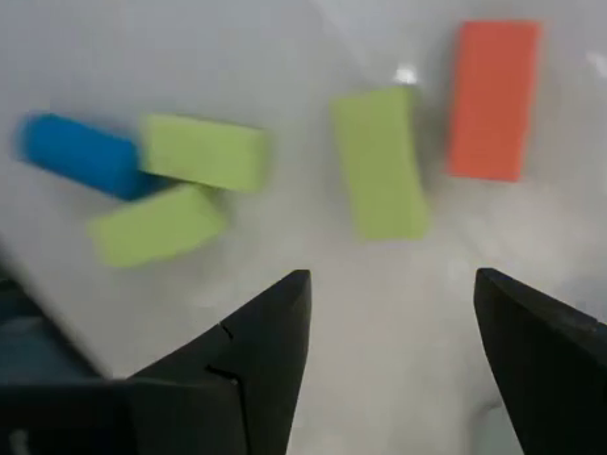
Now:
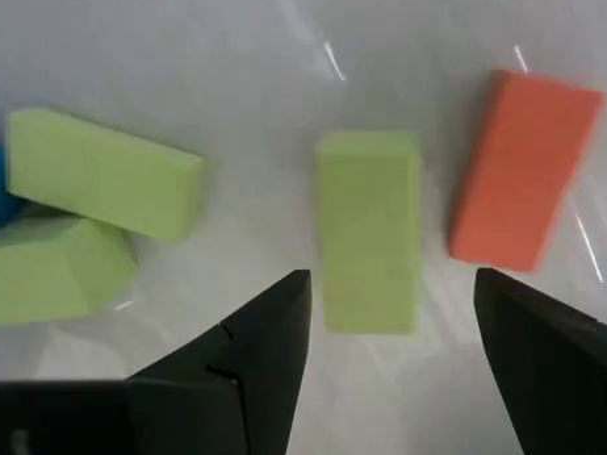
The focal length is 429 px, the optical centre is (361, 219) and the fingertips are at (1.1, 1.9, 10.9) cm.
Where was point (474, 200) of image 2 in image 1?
[459, 128]
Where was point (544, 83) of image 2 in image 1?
[489, 23]
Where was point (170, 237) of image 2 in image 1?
[248, 190]
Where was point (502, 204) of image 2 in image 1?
[478, 124]
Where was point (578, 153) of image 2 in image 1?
[530, 76]
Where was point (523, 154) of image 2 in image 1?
[485, 81]
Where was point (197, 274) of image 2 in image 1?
[272, 218]
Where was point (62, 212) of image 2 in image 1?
[178, 180]
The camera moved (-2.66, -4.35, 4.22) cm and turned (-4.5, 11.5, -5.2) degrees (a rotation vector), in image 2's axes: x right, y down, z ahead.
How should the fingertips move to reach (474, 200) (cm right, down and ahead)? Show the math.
Match in image 1: (459, 128)
Lens distortion: small
Corrected for the turn = (459, 128) rotated by (4.5, -11.5, 5.2) degrees = (382, 100)
Parallax in y = 100 − 200 = -100 px
Pixels from centre = 100 − 219 = -119 px
Depth = (focal length × move down − pixels from centre × move ahead) ÷ parallax = (429 × (-4.35) − (-119) × 4.22) ÷ (-100) = (-1866.15 − (-502.18)) ÷ (-100) = -1363.97 ÷ (-100) = 13.6 cm
Right of the camera = (x − centre x) × depth ÷ focal length = (474 − 361) × 13.6 ÷ 429 = 3.6 cm
Down from the camera = (y − centre y) × depth ÷ focal length = (200 − 219) × 13.6 ÷ 429 = -0.6 cm
From the fingertips = (right, down, depth) − fingertips = (3.6, -0.6, 13.6) − (1.1, 1.9, 10.9) = (2.5, -2.5, 2.7) cm
Would the fingertips close on that exact spot? no
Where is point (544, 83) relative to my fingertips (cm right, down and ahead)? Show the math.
Match in image 1: (489, 23)
Lens distortion: small
Corrected for the turn = (489, 23) rotated by (4.5, -11.5, 5.2) degrees = (421, -1)
Parallax in x = 421 − 544 = -123 px
Pixels from centre = 421 − 361 = 60 px
Depth = (focal length × move right − pixels from centre × move ahead) ÷ parallax = (429 × (-2.66) − 60 × 4.22) ÷ (-123) = (-1141.14 − 253.2) ÷ (-123) = -1394.34 ÷ (-123) = 11.3 cm
Right of the camera = (x − centre x) × depth ÷ focal length = (544 − 361) × 11.3 ÷ 429 = 4.8 cm
Down from the camera = (y − centre y) × depth ÷ focal length = (83 − 219) × 11.3 ÷ 429 = -3.6 cm
From the fingertips = (right, down, depth) − fingertips = (4.8, -3.6, 11.3) − (1.1, 1.9, 10.9) = (3.7, -5.5, 0.4) cm
Would the fingertips close on that exact spot? no
